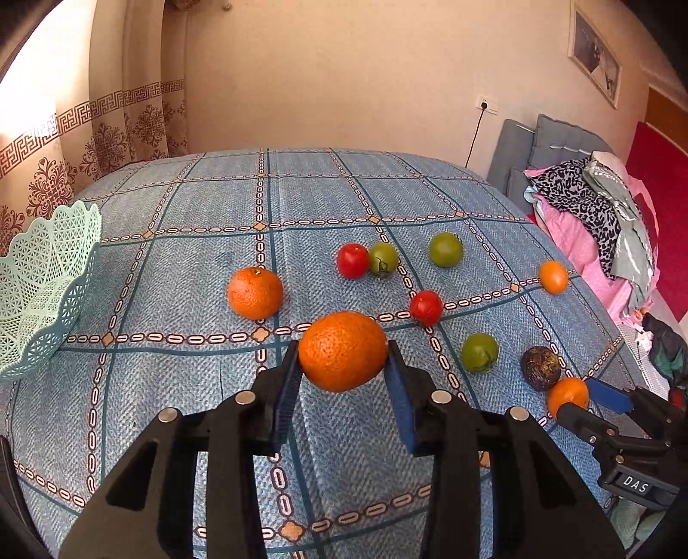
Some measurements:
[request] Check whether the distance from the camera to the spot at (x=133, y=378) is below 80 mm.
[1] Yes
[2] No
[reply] [2] No
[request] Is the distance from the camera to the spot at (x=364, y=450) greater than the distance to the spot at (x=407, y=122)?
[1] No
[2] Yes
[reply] [1] No
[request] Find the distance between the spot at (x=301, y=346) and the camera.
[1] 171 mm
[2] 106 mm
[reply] [2] 106 mm
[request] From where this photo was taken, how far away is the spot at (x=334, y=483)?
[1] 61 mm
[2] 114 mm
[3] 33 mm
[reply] [2] 114 mm
